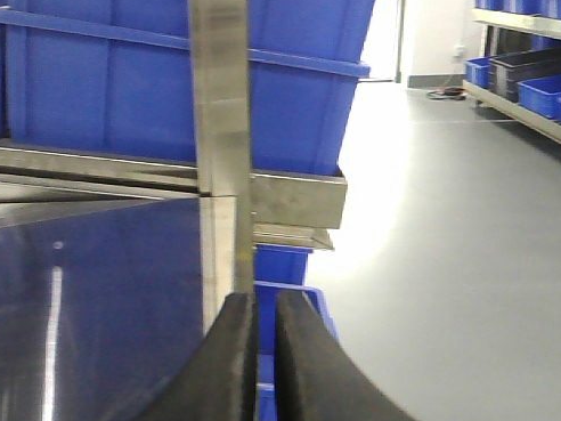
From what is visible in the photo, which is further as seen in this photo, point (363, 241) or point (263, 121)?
point (363, 241)

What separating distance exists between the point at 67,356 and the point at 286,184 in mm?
404

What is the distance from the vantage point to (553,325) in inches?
70.60

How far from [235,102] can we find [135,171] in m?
0.17

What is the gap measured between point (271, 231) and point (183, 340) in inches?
14.92

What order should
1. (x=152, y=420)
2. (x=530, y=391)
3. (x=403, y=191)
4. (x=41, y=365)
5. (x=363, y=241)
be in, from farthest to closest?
(x=403, y=191) > (x=363, y=241) > (x=530, y=391) > (x=41, y=365) > (x=152, y=420)

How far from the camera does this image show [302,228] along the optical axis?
0.78 m

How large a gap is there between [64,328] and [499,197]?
8.725 feet

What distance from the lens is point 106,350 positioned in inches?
15.70

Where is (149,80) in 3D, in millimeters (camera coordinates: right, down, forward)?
(-168, -168, 718)

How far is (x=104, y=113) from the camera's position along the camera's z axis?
0.73 meters

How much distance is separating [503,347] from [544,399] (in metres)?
0.22

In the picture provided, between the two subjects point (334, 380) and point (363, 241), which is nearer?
point (334, 380)

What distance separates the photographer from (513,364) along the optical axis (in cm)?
161.8

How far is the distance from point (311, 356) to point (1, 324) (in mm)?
407

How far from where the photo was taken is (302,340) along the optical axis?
0.310 ft

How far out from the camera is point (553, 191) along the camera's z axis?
2.85 metres

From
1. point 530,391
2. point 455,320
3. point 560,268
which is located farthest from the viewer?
point 560,268

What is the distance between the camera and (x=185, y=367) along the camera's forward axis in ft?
0.28

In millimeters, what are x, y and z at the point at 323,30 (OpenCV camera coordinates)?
(54, -227, 707)

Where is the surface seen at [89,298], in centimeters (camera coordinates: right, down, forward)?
(-15.7, 7.2, 46.3)

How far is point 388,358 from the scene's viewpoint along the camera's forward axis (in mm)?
1650

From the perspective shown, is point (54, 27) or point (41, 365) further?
point (54, 27)
